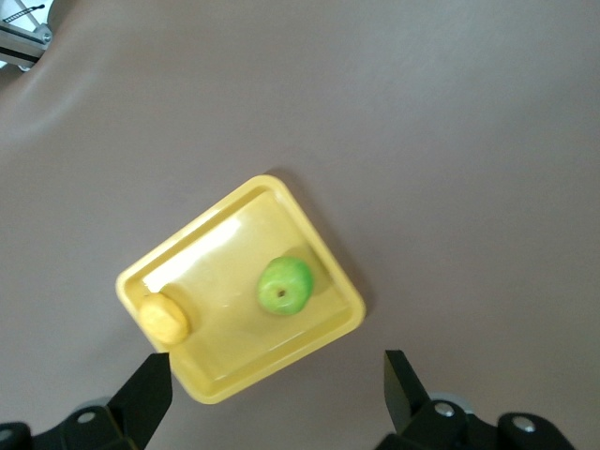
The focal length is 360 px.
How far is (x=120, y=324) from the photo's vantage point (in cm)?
63.1

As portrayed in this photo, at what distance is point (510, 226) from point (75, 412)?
1.730ft

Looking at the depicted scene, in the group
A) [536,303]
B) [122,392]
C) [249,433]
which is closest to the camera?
[122,392]

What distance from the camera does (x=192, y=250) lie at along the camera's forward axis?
1.884 ft

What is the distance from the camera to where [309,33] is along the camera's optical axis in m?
0.483

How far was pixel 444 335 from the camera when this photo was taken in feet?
1.772

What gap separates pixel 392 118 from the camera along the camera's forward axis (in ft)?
1.605

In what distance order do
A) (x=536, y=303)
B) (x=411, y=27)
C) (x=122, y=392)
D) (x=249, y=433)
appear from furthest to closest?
(x=249, y=433)
(x=536, y=303)
(x=411, y=27)
(x=122, y=392)

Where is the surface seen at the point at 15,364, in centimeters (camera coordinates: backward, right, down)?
(-68.7, -54.7, 26.3)

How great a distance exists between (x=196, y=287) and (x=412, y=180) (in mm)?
373

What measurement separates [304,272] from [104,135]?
377 millimetres

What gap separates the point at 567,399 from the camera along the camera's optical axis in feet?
1.739

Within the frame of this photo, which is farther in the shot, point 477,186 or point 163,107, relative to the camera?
point 163,107

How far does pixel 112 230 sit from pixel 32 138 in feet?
0.644

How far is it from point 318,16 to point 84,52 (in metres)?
0.353

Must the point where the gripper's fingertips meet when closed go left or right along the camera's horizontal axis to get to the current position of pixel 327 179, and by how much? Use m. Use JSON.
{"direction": "right", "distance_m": 0.047}

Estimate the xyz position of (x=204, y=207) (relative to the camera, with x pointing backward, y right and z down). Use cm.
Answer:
(-55.8, -15.0, -2.9)

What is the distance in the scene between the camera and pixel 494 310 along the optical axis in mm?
521

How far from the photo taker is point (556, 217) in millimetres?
482

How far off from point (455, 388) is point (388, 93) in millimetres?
450

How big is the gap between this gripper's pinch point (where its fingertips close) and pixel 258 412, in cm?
52.8

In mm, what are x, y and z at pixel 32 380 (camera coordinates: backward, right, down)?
(-689, -517, 295)

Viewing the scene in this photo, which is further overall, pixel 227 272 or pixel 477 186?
pixel 227 272

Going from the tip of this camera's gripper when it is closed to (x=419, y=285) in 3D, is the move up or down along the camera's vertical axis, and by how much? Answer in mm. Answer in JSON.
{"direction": "down", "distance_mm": 27}

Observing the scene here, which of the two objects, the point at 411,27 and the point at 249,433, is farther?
the point at 249,433

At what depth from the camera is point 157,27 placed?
51.4 cm

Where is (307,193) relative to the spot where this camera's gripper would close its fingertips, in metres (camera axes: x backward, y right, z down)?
(-0.364, 0.019, -0.107)
